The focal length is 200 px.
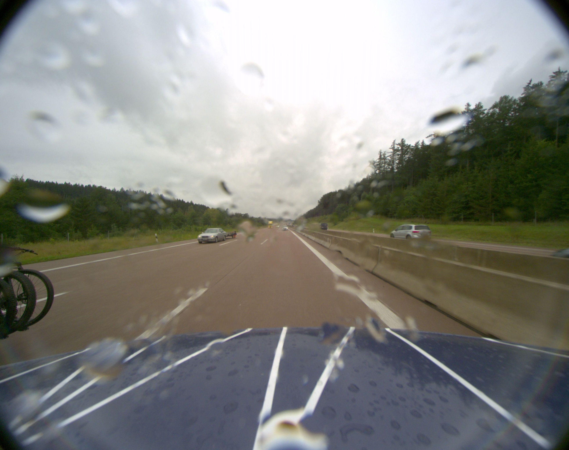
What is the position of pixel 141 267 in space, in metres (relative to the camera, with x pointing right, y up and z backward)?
(-6.31, -1.75, -8.78)

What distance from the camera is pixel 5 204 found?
28.3m

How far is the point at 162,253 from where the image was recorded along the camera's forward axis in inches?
512

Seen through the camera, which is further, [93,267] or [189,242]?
[189,242]

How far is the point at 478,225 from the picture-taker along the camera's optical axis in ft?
103

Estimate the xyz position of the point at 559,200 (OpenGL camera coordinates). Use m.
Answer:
(34.72, 3.45, -25.34)

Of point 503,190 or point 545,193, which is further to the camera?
point 503,190

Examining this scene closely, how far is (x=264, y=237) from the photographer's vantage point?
26.0m

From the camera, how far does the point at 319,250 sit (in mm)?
12377

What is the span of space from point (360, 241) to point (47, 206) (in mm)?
46813

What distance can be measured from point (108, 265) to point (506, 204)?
1937 inches

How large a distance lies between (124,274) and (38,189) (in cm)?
4089

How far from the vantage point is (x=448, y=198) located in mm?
44105

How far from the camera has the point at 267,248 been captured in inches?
558

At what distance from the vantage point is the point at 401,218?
6080 cm

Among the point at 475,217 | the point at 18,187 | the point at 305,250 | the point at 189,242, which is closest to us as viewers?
the point at 305,250

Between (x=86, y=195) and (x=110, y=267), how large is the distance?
205 ft

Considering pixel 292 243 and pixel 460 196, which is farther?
pixel 460 196

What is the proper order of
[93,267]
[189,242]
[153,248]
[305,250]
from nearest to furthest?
[93,267], [305,250], [153,248], [189,242]

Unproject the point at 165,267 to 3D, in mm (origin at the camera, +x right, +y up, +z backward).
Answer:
(-5178, -1718, -8612)

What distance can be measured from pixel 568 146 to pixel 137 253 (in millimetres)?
52199

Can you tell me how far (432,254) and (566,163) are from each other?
36.2 m

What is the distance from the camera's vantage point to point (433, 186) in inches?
1938
